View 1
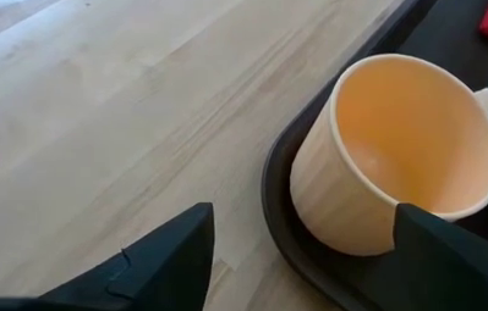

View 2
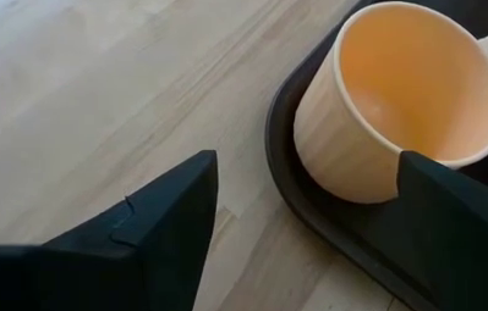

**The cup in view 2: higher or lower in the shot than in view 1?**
Higher

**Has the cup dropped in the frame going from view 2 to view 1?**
Yes

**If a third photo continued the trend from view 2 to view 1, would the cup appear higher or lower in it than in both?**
Lower

